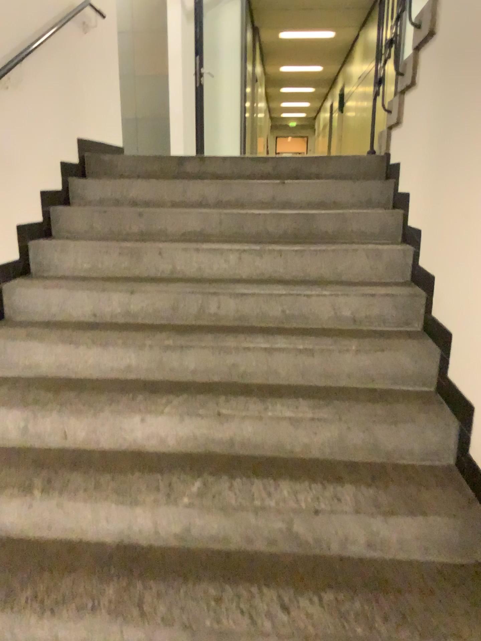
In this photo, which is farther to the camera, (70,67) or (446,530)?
(70,67)

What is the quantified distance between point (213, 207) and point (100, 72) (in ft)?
5.16

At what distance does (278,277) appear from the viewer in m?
2.63

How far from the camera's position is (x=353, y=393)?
81.8 inches

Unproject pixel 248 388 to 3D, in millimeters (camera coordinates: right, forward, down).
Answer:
(34, 2109, 298)

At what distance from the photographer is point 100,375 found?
2.11m

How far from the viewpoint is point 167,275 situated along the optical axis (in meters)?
2.66

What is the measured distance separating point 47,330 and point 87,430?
0.70 m

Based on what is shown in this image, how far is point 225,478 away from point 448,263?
1167mm

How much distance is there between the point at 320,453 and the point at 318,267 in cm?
104

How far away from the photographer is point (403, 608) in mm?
1430

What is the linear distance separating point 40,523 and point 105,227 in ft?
5.60

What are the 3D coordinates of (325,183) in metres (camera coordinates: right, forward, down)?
(0.52, 3.21, -0.79)

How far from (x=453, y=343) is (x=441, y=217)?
20.5 inches

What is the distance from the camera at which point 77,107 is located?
331 centimetres

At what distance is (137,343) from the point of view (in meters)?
2.29

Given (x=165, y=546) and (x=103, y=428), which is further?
(x=103, y=428)

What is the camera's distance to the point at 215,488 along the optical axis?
1713 millimetres

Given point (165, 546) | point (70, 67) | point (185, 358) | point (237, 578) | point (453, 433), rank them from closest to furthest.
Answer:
point (237, 578)
point (165, 546)
point (453, 433)
point (185, 358)
point (70, 67)

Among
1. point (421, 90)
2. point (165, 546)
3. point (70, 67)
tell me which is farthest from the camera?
point (70, 67)

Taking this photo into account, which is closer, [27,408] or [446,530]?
[446,530]

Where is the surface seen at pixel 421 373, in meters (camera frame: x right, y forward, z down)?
(0.71, 2.07, 0.23)

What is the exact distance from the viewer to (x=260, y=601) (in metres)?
1.45
